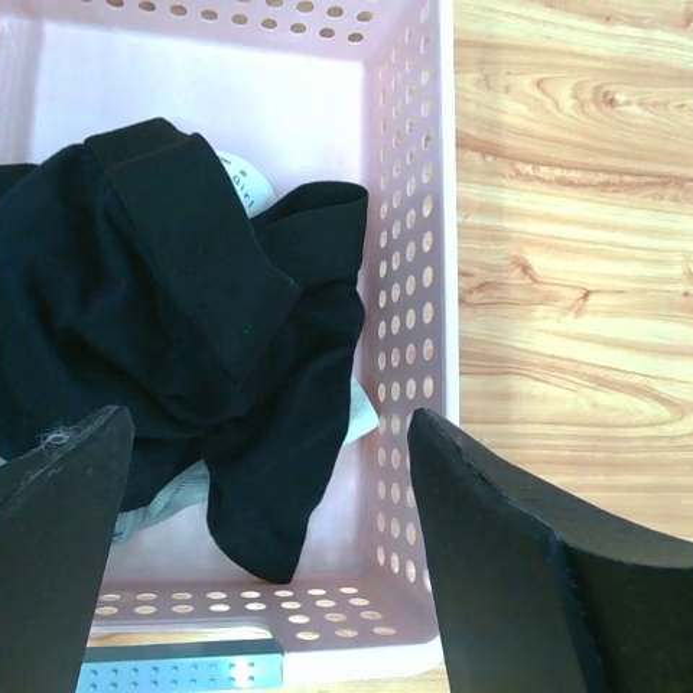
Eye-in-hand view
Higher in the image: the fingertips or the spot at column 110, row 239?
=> the spot at column 110, row 239
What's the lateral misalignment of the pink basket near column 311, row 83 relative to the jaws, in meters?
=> right: 0.014 meters
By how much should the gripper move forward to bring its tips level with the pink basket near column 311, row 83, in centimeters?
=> roughly 23.5 centimeters
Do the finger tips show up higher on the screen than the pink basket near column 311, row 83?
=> no
